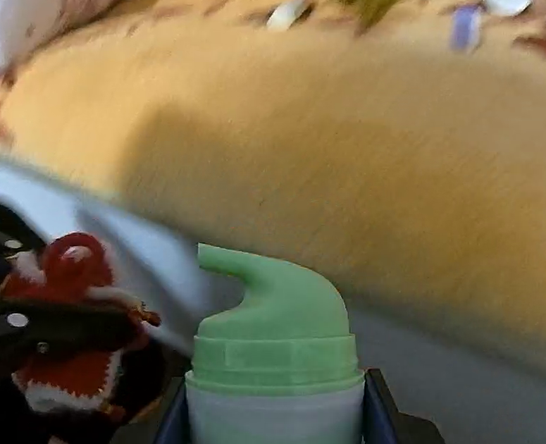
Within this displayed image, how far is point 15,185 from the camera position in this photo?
514 millimetres

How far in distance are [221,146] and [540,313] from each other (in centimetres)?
16.3

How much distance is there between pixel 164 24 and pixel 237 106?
210mm

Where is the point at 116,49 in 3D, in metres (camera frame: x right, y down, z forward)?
(-0.130, -0.149, 0.330)

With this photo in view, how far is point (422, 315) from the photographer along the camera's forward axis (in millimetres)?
179

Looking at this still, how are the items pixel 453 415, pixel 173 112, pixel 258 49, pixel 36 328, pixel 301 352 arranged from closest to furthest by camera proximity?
pixel 301 352 < pixel 36 328 < pixel 173 112 < pixel 258 49 < pixel 453 415

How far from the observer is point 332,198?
0.183 meters

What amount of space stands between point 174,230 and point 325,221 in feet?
0.347

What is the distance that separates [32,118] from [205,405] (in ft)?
0.978

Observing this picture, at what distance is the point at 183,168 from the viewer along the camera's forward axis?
0.226 meters

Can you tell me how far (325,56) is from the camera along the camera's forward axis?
245mm

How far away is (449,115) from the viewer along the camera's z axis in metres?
0.183

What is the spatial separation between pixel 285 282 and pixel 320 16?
32.3 cm

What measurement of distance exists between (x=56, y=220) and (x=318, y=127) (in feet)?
1.457

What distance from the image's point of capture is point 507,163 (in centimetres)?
15.9

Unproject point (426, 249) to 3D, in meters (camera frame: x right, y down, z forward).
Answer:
(0.060, 0.010, 0.161)

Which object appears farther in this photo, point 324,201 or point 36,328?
point 324,201

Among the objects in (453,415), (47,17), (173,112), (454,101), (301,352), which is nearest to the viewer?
(301,352)

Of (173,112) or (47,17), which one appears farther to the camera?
(47,17)

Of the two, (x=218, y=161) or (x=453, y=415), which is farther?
(x=453, y=415)

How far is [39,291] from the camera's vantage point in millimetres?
143

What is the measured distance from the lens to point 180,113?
23.4 centimetres

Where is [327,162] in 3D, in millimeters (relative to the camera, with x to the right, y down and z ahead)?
(23, -26, 186)
